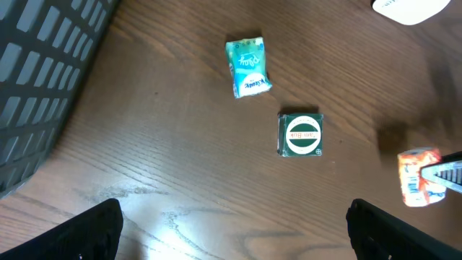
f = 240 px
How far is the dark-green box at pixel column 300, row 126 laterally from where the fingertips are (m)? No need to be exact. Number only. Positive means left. -0.10
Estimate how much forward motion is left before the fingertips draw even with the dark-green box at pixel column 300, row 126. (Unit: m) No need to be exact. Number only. 0.24
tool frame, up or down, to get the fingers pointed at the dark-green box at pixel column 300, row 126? down
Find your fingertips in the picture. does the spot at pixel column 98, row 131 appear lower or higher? higher
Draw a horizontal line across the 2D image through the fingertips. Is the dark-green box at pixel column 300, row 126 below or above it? above
